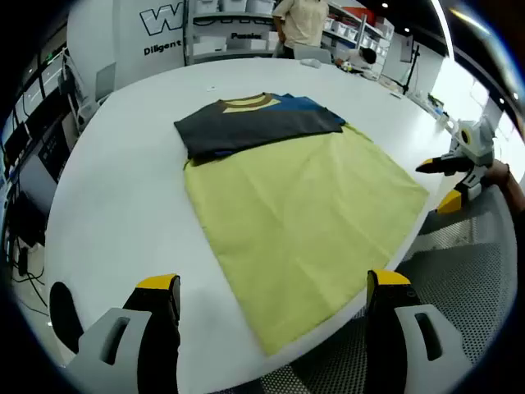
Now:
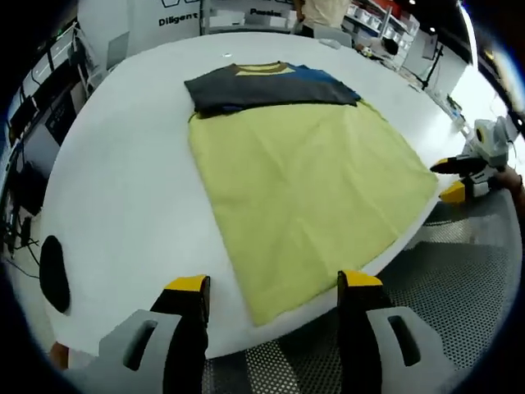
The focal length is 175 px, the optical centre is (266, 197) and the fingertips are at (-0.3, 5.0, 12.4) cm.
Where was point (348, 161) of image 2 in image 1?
[336, 191]
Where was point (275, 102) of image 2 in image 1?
[264, 141]
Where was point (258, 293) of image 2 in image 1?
[267, 328]
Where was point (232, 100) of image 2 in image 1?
[223, 145]
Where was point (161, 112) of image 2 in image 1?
[155, 157]
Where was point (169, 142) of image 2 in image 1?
[167, 190]
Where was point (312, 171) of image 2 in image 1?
[303, 209]
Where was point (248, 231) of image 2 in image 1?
[250, 275]
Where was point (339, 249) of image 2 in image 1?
[334, 280]
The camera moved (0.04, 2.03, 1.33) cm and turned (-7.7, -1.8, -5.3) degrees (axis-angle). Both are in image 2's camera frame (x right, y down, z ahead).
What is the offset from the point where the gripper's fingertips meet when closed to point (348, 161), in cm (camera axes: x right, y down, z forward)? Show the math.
Match in image 1: (336, 191)
Lens distortion: too large to triangulate
Depth ≈ 19.0 cm
Right of the camera ≈ 9.8 cm
Down from the camera ≈ -4.3 cm
Offset = (right, down, depth) - fingertips = (9.8, -4.3, 19.0) - (-0.3, 5.0, 12.4) = (10.1, -9.3, 6.6) cm
Would the fingertips close on that exact spot? no
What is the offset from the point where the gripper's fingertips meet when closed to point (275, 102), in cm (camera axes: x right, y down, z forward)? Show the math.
Match in image 1: (264, 141)
Lens distortion: too large to triangulate
Depth ≈ 22.6 cm
Right of the camera ≈ 1.3 cm
Down from the camera ≈ -13.7 cm
Offset = (right, down, depth) - fingertips = (1.3, -13.7, 22.6) - (-0.3, 5.0, 12.4) = (1.6, -18.7, 10.2) cm
Would the fingertips close on that exact spot? no
